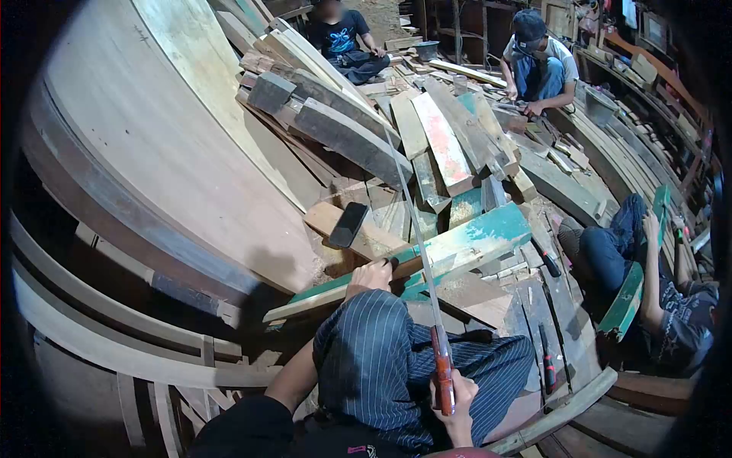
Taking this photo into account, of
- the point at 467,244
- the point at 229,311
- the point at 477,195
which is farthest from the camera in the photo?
the point at 229,311

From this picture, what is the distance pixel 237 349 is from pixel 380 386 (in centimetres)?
51.7

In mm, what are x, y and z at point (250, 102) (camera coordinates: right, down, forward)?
(-407, -421, 634)

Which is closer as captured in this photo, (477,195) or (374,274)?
(374,274)

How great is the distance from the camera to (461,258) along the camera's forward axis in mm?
510

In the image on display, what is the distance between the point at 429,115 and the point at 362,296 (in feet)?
3.058

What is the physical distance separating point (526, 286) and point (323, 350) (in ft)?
2.246

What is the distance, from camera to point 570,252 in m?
0.646

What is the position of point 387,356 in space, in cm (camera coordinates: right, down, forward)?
(2.2, 17.6, 28.4)

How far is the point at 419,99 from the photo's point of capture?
1111 millimetres

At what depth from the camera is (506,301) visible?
519 millimetres

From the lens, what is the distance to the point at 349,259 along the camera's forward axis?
81.1 centimetres

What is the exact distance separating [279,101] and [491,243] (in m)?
0.741

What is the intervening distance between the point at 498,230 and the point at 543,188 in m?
0.568

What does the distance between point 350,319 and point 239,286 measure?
543 millimetres

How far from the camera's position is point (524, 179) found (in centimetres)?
70.1

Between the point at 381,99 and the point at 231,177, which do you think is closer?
the point at 231,177

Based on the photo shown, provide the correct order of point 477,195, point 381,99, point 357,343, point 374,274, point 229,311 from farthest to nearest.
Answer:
point 381,99
point 229,311
point 477,195
point 374,274
point 357,343

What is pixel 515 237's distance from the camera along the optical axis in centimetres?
47.7

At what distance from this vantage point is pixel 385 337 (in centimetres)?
27.8

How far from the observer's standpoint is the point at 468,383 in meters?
0.280

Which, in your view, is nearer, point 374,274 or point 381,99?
point 374,274

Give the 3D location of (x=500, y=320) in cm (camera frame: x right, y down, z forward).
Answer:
(33.5, 24.3, 50.9)
